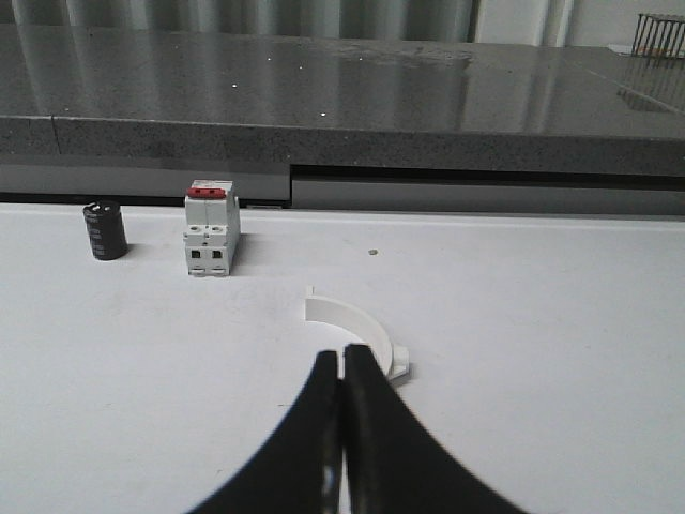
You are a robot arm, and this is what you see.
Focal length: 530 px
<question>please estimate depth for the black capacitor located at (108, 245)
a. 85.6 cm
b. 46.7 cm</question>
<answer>b. 46.7 cm</answer>
